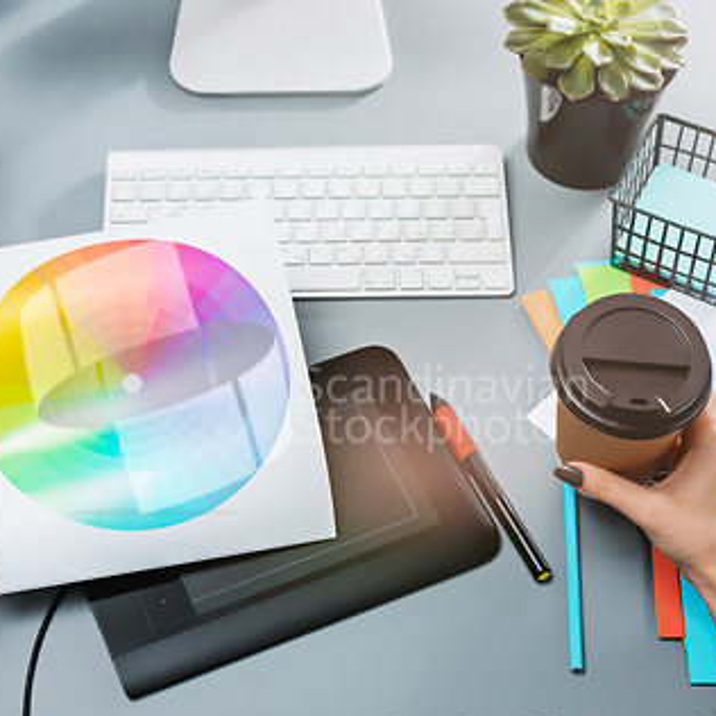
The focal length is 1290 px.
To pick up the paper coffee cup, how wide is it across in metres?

Around 0.093 m across.

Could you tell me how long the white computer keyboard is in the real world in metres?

Probably 0.270 m.

